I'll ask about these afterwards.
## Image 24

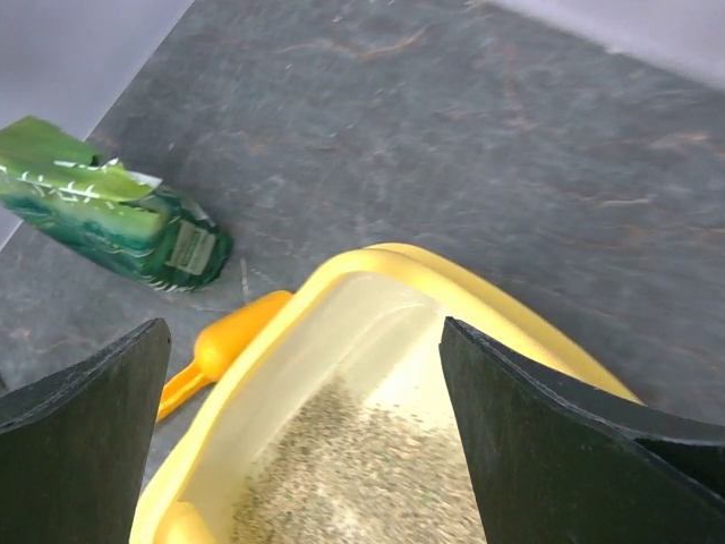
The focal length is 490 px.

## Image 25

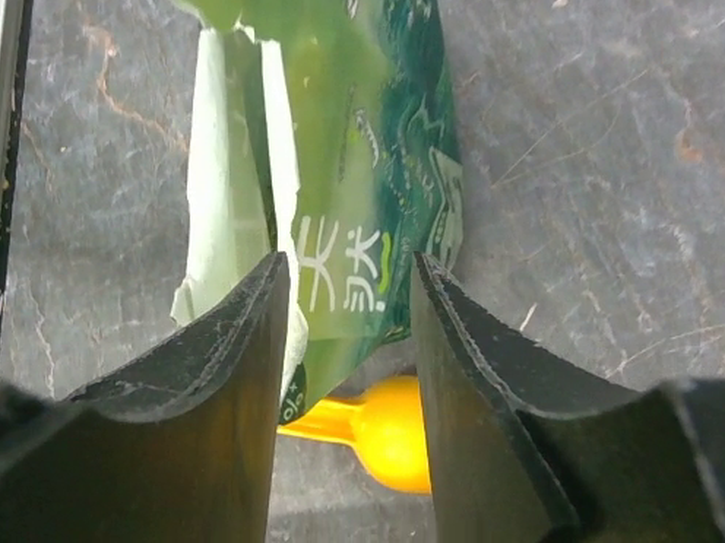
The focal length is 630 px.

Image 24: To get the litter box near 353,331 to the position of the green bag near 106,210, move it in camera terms 20.9 centimeters to the left, 10.7 centimeters up and 5.3 centimeters back.
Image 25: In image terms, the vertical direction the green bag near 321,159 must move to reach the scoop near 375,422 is down.
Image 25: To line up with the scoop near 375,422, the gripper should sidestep right.
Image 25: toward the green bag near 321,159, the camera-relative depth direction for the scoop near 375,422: closer
